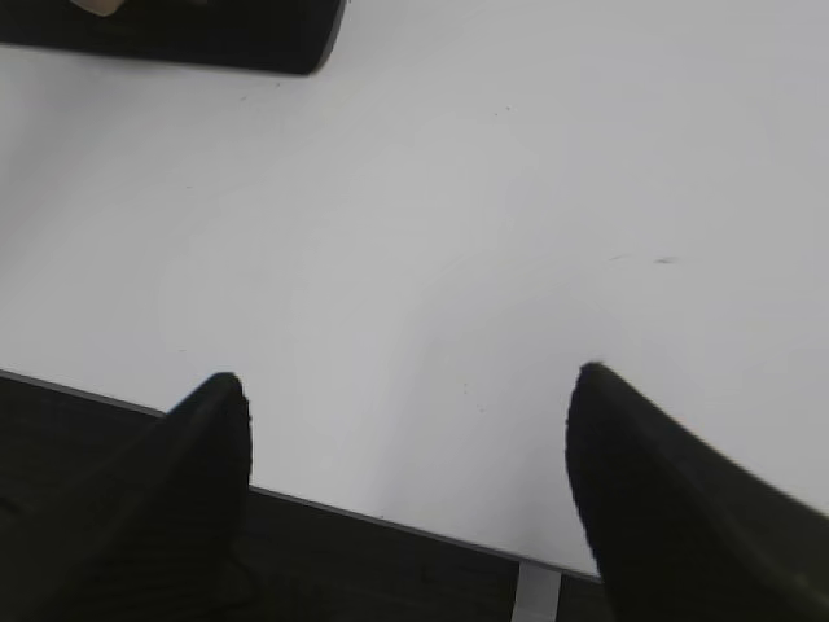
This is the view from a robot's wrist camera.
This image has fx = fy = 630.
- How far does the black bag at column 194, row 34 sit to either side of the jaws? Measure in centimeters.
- left 13.7 cm
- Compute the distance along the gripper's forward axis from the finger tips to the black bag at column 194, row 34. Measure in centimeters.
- ~36.2 cm
